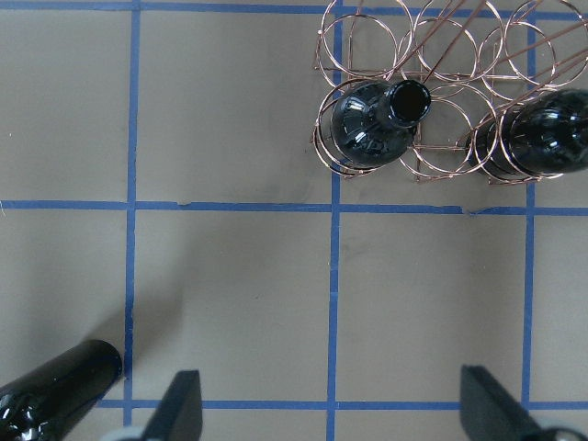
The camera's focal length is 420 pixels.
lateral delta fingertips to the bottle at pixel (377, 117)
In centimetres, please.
right: 4.5 cm
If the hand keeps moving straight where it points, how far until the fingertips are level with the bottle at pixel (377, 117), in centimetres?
about 15.1 cm
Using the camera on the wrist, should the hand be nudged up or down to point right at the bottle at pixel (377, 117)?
up
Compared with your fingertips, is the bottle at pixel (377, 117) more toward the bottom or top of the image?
top
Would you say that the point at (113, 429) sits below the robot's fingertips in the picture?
yes
